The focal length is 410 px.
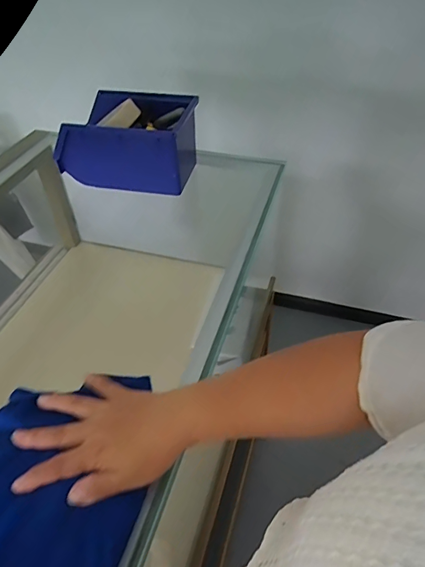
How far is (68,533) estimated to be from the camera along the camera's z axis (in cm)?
32.9

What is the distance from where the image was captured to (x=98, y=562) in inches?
12.32

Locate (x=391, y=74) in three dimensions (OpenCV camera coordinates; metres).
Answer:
(0.371, -0.433, 0.860)

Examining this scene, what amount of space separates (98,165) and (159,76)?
2.857 feet

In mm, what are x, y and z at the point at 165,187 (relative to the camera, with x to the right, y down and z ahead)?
(-77, -157, 678)

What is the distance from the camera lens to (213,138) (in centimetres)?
149.0

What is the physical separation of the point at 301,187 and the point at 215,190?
2.537ft

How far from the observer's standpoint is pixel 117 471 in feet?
1.123

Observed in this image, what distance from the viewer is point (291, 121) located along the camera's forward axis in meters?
1.248

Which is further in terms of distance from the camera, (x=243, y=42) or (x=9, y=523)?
(x=243, y=42)

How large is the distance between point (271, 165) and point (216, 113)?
0.761 m

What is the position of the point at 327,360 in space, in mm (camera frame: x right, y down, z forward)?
(98, 65, 353)

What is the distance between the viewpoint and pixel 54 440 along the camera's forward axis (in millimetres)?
375

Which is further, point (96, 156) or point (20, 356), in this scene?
point (20, 356)

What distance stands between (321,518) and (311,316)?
1.436 meters

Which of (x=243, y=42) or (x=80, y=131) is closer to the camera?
(x=80, y=131)

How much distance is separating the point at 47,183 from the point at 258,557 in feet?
2.861

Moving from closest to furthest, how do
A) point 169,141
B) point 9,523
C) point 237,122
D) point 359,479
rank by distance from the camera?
point 359,479 < point 9,523 < point 169,141 < point 237,122

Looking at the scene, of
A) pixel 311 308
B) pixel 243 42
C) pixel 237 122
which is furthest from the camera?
pixel 311 308

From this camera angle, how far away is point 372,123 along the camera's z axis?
1.083 metres

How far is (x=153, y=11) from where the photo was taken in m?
1.234

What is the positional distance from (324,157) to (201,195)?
63.0 centimetres

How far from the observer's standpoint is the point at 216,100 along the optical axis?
1.352 metres
